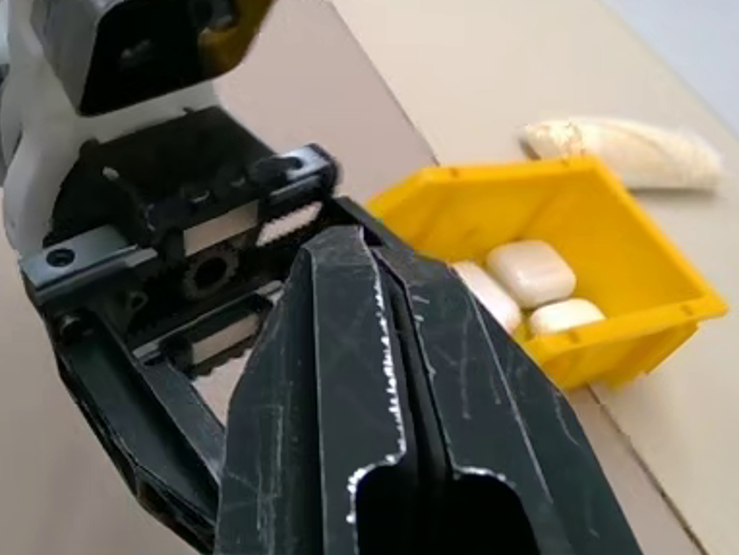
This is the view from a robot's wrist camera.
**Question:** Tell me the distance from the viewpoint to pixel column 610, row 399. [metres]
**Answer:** Maybe 0.435 metres.

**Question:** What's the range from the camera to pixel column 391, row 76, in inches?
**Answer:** I'd say 23.0 inches.

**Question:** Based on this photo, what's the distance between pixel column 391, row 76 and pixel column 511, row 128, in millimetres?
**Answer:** About 101 millimetres.

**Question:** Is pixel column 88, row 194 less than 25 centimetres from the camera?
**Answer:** Yes.

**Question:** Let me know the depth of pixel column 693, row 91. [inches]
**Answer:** It's roughly 30.6 inches from the lens.

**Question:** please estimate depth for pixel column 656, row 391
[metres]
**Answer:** About 0.453 metres.

